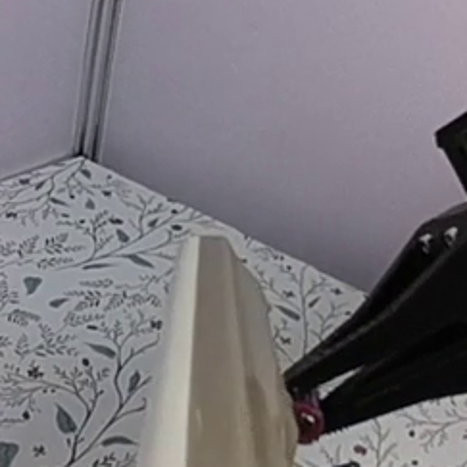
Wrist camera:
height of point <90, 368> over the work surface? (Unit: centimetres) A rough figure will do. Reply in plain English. It's 0 cm up.
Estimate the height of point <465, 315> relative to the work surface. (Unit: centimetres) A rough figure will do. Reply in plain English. Its height is 30 cm.
